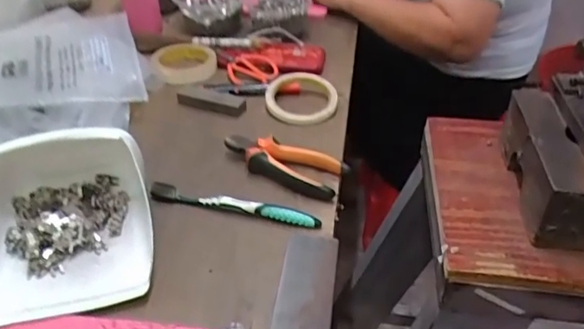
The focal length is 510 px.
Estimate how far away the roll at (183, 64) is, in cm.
80.2
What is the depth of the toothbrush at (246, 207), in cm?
54.4
